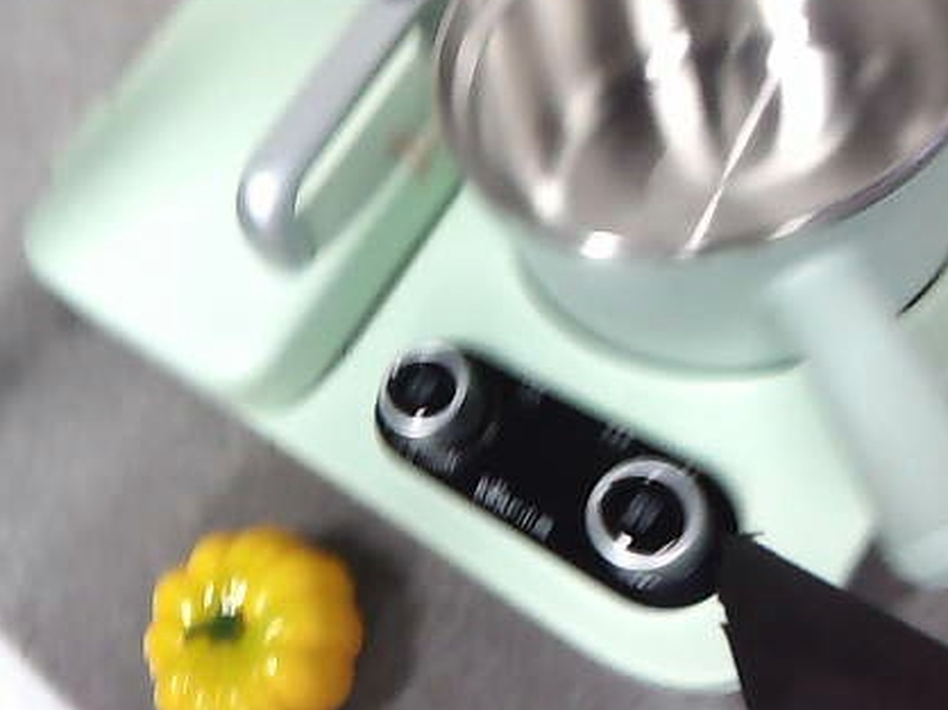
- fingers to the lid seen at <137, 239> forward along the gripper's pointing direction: 30.7 cm
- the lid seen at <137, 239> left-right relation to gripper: Left
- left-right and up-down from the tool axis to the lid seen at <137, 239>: Left: 8.5 cm, down: 4.8 cm
